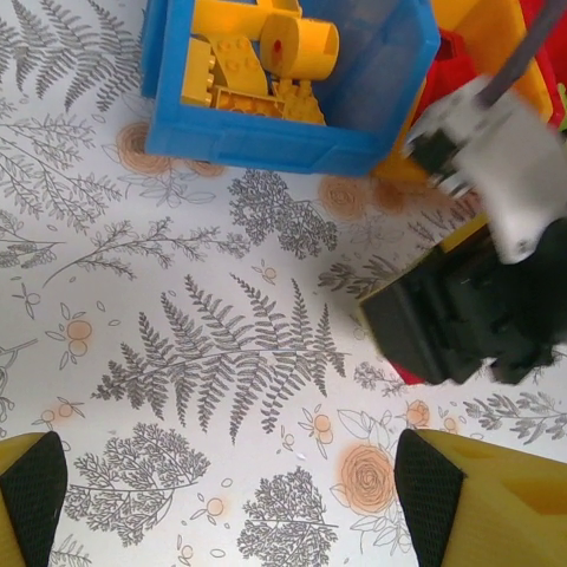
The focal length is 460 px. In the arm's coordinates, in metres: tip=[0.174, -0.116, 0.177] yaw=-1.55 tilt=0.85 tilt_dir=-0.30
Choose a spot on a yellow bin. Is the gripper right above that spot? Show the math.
Yellow bin: pixel (491, 26)
Where the gripper would land: (124, 452)
Offset right in the picture ~ 0.269 m
Offset up in the picture ~ 0.321 m
Picture right, in the arm's axes = (cos(yaw), sin(yaw)) = (cos(-1.55), sin(-1.55)) = (0.021, -1.000)
Picture up, in the arm's axes = (-sin(yaw), cos(yaw)) = (1.000, 0.021)
Move = offset right * picture right + offset up * picture up = 0.269 * (0.021, -1.000) + 0.321 * (1.000, 0.021) = (0.327, -0.262) m
Goal = tip + move = (0.174, -0.116) + (0.327, -0.262) = (0.501, -0.378) m
Length of the move = sqrt(0.327**2 + (-0.262)**2) = 0.419 m
Lined up (within 0.02 m)? 0.419 >= 0.02, so no
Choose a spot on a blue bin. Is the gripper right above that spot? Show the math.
Blue bin: pixel (389, 36)
Where the gripper would land: (124, 452)
Offset right in the picture ~ 0.134 m
Offset up in the picture ~ 0.237 m
Picture right, in the arm's axes = (cos(yaw), sin(yaw)) = (cos(-1.55), sin(-1.55)) = (0.021, -1.000)
Picture up, in the arm's axes = (-sin(yaw), cos(yaw)) = (1.000, 0.021)
Move = offset right * picture right + offset up * picture up = 0.134 * (0.021, -1.000) + 0.237 * (1.000, 0.021) = (0.240, -0.129) m
Goal = tip + move = (0.174, -0.116) + (0.240, -0.129) = (0.414, -0.245) m
Length of the move = sqrt(0.240**2 + (-0.129)**2) = 0.272 m
Lined up (within 0.02 m)? 0.272 >= 0.02, so no
